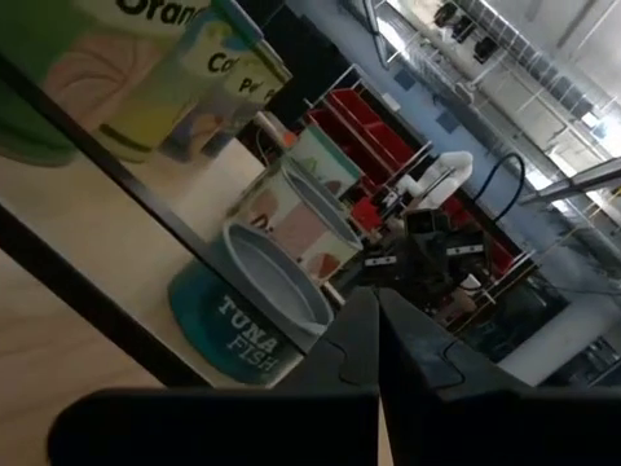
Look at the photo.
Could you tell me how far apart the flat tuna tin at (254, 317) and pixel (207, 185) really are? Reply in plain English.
Best guess: 0.6 ft.
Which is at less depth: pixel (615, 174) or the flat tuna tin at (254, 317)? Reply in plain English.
The flat tuna tin at (254, 317), I think.
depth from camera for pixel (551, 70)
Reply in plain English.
10.6 ft.
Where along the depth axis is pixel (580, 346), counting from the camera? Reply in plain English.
13.0 ft.
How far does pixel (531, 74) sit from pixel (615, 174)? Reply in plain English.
Somewhere around 4.0 ft.
